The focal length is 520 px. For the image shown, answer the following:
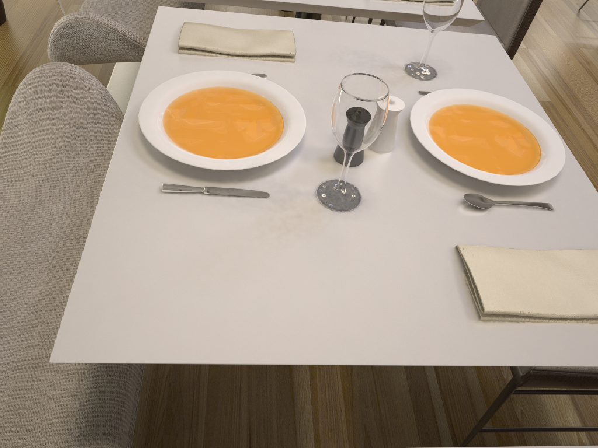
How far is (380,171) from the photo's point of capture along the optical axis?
39.0 inches

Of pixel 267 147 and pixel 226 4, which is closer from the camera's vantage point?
pixel 267 147

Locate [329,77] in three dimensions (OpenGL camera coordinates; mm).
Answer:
(70, 293, -1209)

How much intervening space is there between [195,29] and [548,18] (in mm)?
3086

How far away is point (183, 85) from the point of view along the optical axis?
106cm

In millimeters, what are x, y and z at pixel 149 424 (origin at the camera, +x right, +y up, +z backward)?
(-390, -579, -1347)

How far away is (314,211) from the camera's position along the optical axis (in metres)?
0.90

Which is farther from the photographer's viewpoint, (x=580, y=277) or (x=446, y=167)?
(x=446, y=167)

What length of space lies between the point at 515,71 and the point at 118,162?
1010 mm

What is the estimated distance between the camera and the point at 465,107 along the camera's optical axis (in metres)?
1.15

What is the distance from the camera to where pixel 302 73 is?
1209 mm

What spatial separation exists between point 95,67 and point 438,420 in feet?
6.92

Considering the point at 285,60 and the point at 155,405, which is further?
the point at 155,405

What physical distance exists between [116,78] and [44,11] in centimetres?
81

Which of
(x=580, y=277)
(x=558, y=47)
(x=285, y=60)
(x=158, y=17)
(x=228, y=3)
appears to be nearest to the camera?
(x=580, y=277)

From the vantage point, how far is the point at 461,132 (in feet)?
3.55

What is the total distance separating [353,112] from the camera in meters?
0.76

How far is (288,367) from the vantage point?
1.50 meters

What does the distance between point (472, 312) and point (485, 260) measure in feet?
0.32

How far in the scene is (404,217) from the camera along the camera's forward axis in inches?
35.9

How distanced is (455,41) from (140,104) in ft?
2.85

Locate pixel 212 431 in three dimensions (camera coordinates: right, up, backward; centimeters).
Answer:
(-23, -60, -135)

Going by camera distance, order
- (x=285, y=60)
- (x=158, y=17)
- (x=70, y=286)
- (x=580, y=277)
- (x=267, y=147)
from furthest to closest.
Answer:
(x=158, y=17), (x=285, y=60), (x=70, y=286), (x=267, y=147), (x=580, y=277)
